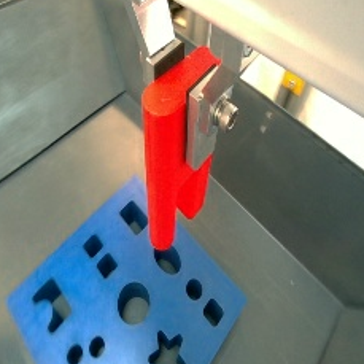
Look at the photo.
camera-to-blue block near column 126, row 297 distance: 35.2 centimetres
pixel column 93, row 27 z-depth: 48.5 centimetres
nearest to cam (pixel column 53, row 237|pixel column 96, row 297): pixel column 96, row 297
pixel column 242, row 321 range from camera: 37.1 centimetres
